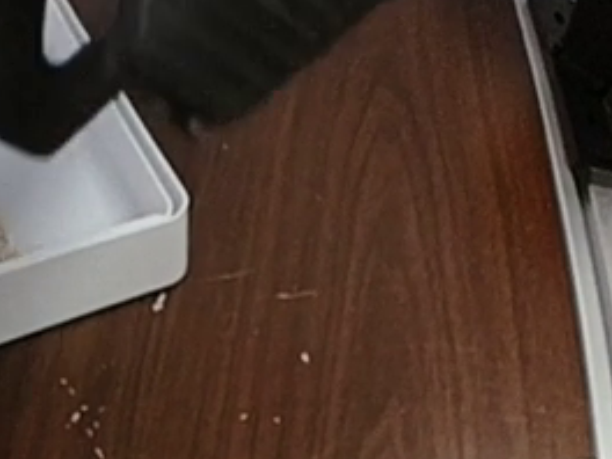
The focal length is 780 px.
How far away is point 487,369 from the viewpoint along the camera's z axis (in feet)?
1.022

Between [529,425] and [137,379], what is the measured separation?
15.6 cm

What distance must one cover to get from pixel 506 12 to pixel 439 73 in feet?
0.343

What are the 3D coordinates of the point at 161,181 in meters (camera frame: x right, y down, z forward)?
(-0.057, -0.020, 0.309)

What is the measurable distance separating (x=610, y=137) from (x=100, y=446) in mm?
314

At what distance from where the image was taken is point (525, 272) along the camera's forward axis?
351mm

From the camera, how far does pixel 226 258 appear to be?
0.337m

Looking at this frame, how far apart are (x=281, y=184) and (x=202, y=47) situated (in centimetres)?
29.5

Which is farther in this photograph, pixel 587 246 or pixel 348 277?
pixel 587 246

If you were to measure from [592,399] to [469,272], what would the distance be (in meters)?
0.079

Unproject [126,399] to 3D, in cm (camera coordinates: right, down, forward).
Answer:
(-6.8, 6.4, 28.4)

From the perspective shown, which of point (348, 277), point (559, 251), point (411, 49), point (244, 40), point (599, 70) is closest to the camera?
point (244, 40)

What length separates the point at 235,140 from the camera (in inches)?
15.37

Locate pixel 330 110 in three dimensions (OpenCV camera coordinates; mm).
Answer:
(13, -64, 416)

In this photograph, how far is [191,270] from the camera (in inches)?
12.99

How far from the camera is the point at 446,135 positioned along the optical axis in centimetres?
41.3

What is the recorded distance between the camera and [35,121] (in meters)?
0.121

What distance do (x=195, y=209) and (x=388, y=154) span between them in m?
0.105

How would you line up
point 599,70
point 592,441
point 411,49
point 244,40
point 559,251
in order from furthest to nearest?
point 411,49, point 599,70, point 559,251, point 592,441, point 244,40

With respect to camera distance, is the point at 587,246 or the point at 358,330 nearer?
the point at 358,330

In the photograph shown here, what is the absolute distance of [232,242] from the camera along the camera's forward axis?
0.344 m

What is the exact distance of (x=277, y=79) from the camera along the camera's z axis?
0.267 ft

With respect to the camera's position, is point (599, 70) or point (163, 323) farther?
point (599, 70)
